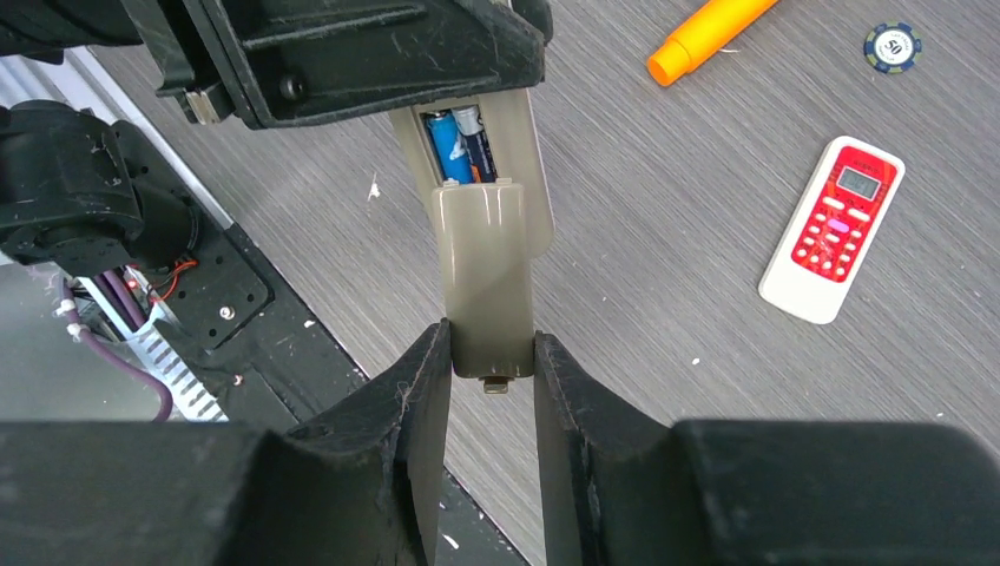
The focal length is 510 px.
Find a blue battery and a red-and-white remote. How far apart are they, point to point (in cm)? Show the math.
Blue battery: at (446, 136), depth ≈ 17.5 cm
Red-and-white remote: at (855, 179), depth ≈ 36.1 cm
Difference across the image ≈ 27.3 cm
Depth difference = 36.1 - 17.5 = 18.6 cm
Total distance = √(difference across the image² + depth difference²) = √(27.3² + 18.6²) = 33.0 cm
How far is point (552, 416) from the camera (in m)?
0.090
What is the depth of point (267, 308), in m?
0.399
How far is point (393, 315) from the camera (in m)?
0.393
